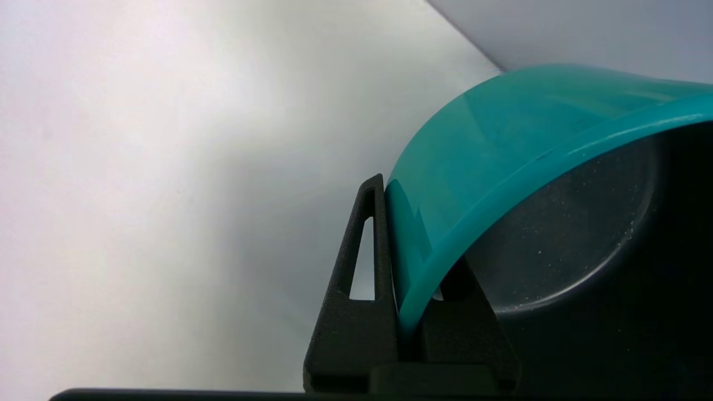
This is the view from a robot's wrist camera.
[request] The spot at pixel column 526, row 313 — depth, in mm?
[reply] 114 mm
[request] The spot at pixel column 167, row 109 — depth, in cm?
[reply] 15.8 cm
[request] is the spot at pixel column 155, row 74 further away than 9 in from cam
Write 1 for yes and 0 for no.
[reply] 0
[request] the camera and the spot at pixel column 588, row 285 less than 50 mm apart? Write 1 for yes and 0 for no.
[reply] 0
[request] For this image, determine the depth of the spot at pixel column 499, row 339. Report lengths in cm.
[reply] 5.1 cm
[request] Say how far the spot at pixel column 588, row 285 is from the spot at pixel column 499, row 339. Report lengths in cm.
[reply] 7.8 cm
